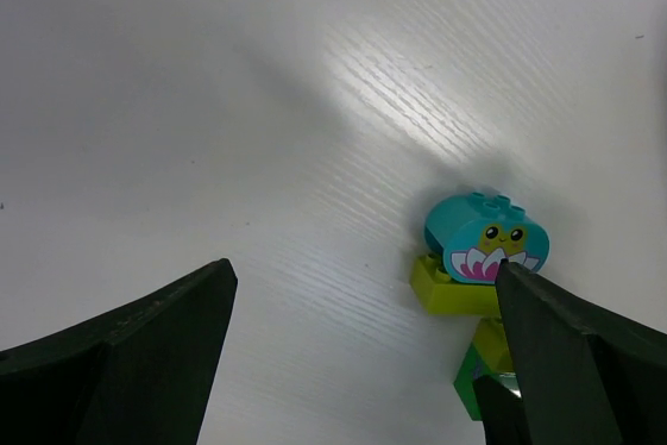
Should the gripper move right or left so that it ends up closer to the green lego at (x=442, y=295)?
right
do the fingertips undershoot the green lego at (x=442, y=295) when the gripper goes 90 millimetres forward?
no
